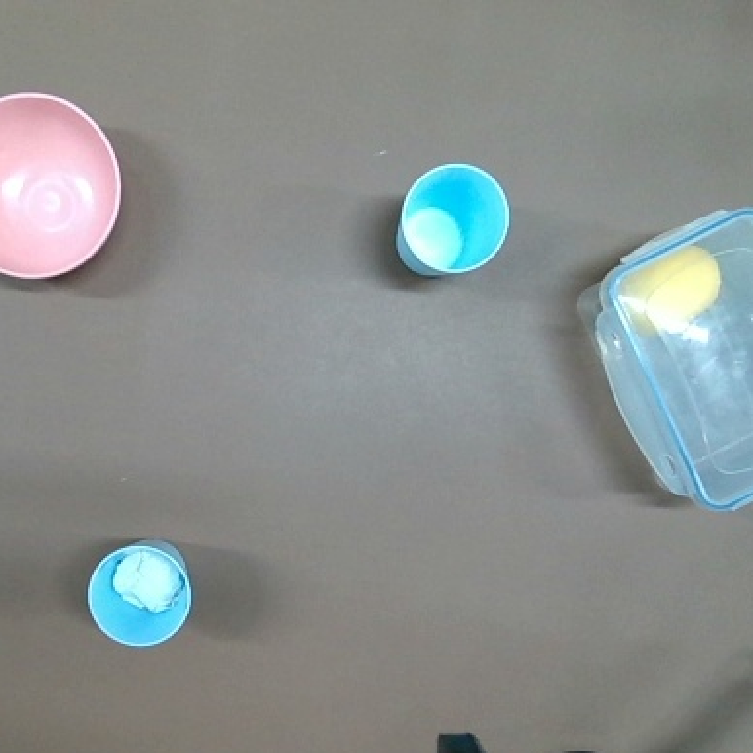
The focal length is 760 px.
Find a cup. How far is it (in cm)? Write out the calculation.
Location: (455, 209)
Edge pixels: (452, 164), (452, 274)
Apparent span = 274 - 164 = 110 px
True span: about 8.2 cm
Distance from the camera = focal length * true span / apparent span = 760 * 8.2 / 110 = 56.7 cm
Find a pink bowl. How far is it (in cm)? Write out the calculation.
Location: (32, 170)
Edge pixels: (31, 92), (31, 277)
Apparent span = 277 - 92 = 185 px
True span: about 13.5 cm
Distance from the camera = focal length * true span / apparent span = 760 * 13.5 / 185 = 55.5 cm
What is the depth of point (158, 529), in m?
0.635
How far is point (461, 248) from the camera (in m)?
0.596
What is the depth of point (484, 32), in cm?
58.9
